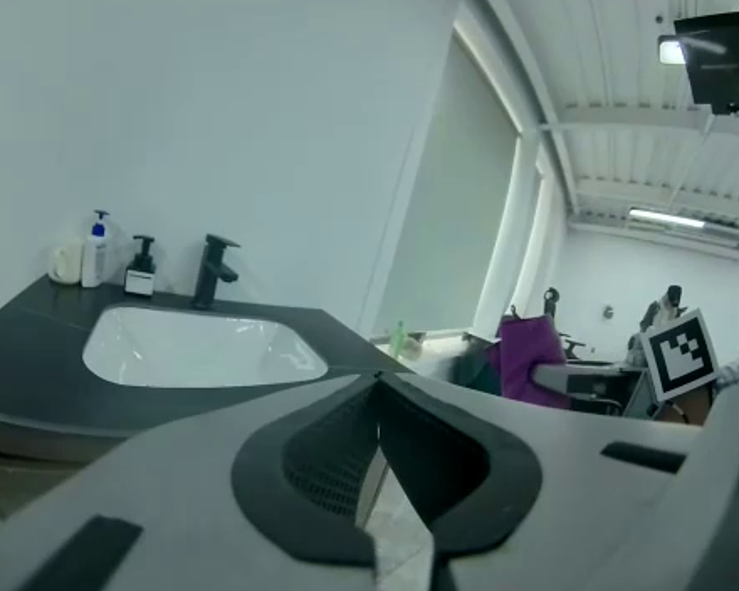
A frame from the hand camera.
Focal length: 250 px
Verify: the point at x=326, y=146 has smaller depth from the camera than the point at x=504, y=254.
yes
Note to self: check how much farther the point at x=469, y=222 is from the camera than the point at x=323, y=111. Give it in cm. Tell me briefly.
About 113.1 centimeters.
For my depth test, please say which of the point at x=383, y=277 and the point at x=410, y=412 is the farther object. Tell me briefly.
The point at x=383, y=277 is the more distant one.
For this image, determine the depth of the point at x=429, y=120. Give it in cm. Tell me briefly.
I'd say 98.9 centimeters.
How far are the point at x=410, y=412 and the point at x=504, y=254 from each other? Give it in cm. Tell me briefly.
Just about 270.3 centimeters.
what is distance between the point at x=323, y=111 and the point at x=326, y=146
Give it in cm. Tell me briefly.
About 11.9 centimeters.
